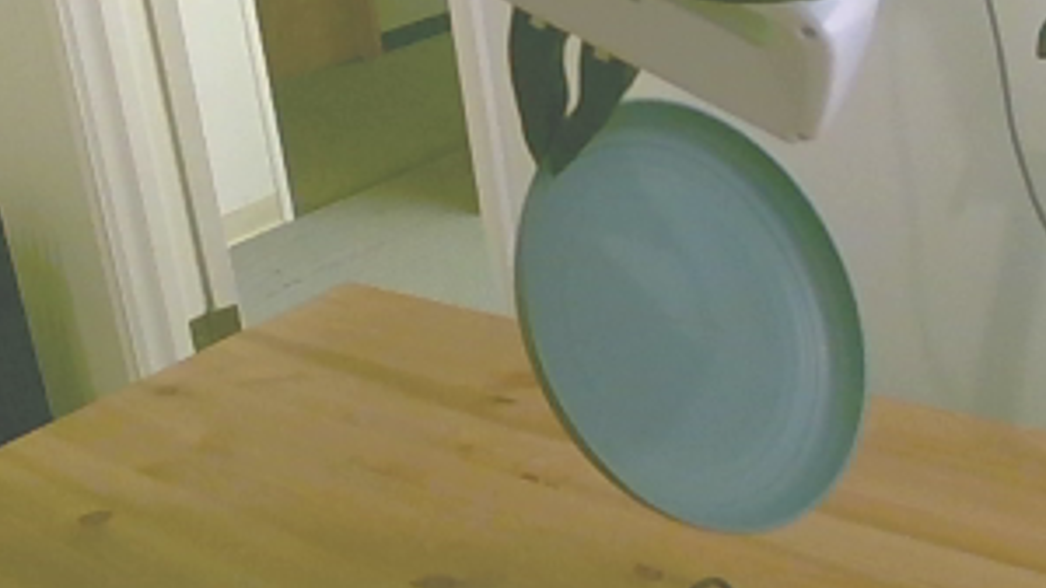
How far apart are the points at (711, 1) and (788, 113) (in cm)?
4.8
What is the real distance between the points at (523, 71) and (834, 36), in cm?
15.0
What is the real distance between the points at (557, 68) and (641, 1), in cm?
6.8
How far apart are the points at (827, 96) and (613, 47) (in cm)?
8.7
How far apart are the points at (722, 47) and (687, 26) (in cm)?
1.4
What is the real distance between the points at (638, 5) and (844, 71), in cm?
7.5
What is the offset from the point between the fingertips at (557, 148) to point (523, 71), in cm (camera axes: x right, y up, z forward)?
-1.4, 3.1, -4.2
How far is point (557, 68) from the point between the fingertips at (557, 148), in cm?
6.3
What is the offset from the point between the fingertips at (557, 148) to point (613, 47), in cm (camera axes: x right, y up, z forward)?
2.0, 3.8, -7.9
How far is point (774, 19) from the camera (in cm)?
45.0
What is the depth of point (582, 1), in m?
0.487
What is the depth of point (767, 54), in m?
0.459
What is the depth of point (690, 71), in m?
0.483
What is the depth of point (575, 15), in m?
0.494
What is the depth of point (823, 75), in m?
0.446
